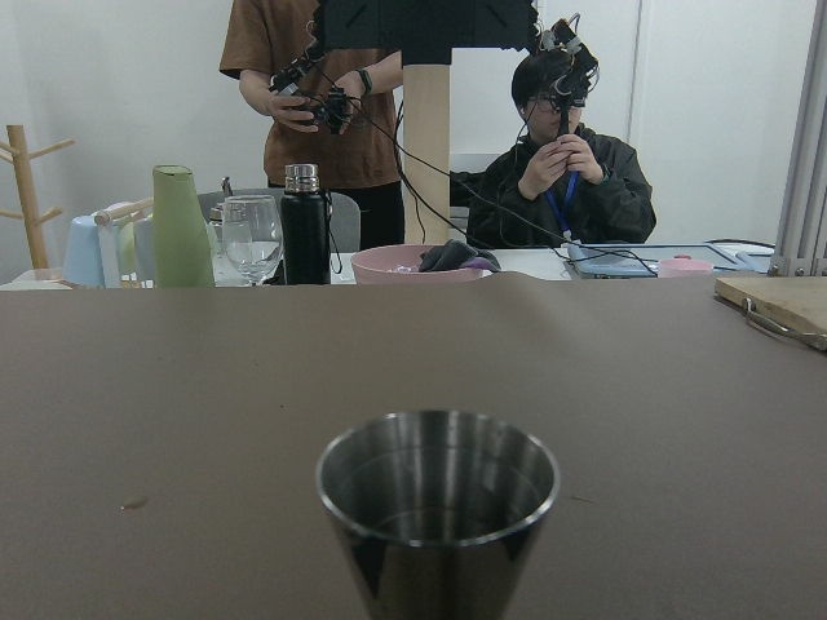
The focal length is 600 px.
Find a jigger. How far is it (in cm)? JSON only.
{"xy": [437, 497], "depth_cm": 21.1}
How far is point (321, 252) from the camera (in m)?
0.912
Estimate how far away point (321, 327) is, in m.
0.558
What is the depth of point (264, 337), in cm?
53.2
